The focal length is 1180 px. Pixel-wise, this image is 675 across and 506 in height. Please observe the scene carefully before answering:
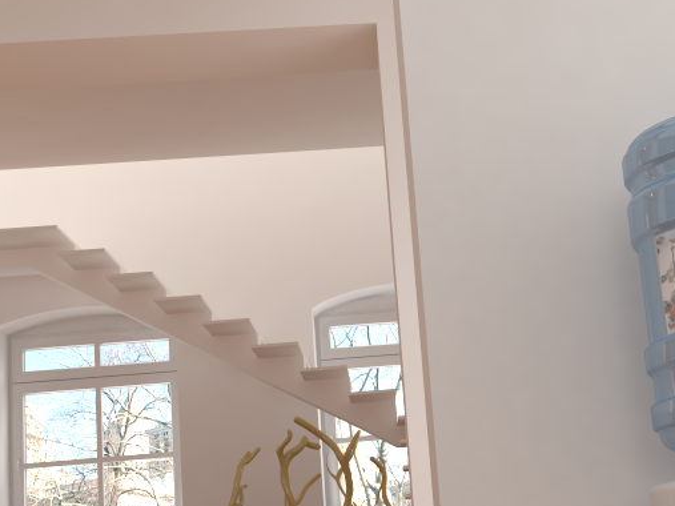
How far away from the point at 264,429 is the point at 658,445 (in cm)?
659

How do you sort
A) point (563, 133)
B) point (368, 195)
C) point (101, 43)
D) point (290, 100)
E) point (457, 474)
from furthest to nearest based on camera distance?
point (368, 195) → point (290, 100) → point (101, 43) → point (563, 133) → point (457, 474)

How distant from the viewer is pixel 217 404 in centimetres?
863

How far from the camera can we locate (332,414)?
807 cm

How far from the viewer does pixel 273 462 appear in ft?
27.9

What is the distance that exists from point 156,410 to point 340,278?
2815 mm

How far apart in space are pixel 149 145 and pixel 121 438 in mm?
3999

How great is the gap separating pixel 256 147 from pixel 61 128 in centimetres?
120

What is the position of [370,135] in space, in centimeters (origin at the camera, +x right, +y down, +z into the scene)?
(22, -75, 755)

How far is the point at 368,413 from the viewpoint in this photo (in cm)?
790

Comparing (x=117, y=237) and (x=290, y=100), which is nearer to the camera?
(x=290, y=100)

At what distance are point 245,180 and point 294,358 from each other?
167cm

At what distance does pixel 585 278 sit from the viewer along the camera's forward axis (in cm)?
223

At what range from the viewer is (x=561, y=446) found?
2.15 metres

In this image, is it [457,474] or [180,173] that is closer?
[457,474]

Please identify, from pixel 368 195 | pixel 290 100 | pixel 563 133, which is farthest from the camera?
pixel 368 195

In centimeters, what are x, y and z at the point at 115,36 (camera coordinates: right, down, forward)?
(-91, -89, 506)

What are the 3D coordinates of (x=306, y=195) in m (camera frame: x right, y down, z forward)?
(-0.22, -0.43, 8.99)

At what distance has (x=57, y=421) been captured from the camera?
35.4ft

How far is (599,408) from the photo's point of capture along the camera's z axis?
2.17m

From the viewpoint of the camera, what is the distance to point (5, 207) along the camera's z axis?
9065 millimetres

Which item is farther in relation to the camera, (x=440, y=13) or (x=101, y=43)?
(x=101, y=43)

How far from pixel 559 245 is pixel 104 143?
5558 mm
